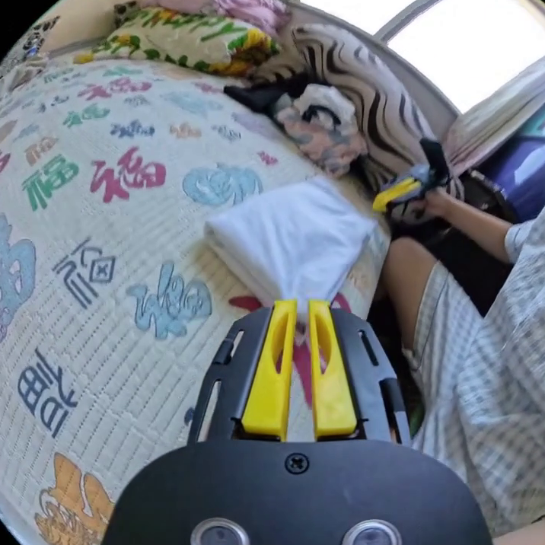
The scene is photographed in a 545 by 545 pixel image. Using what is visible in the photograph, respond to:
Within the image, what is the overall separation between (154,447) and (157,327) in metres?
0.118

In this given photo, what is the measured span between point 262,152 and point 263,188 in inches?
5.42

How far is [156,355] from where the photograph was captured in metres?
0.188

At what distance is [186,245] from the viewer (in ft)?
0.865

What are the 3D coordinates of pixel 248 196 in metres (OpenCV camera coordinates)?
(-0.044, -0.132, 0.363)

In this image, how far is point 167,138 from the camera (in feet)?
1.099

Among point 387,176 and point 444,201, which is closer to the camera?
point 444,201

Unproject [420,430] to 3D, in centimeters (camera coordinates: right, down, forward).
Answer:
(24.3, 26.5, 23.7)

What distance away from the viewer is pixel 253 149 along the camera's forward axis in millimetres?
448

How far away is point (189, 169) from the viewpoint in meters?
0.323

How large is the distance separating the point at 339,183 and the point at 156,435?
0.663 m

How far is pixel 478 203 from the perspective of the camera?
1.519ft

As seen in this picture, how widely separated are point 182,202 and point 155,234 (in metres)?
0.069

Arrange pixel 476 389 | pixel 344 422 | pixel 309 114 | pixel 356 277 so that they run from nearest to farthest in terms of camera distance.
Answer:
pixel 344 422
pixel 476 389
pixel 356 277
pixel 309 114

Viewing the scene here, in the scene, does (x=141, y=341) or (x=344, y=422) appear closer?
(x=344, y=422)

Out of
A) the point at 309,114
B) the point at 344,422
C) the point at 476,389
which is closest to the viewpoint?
the point at 344,422

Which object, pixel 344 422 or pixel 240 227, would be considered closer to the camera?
pixel 344 422

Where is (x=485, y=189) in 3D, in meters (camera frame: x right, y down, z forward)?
(0.685, -0.306, 0.451)

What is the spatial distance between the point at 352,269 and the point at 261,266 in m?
0.190

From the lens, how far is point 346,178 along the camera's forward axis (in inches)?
24.26

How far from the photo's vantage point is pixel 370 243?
18.32 inches

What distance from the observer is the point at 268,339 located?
9.2cm

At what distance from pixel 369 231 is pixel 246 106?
0.551 metres
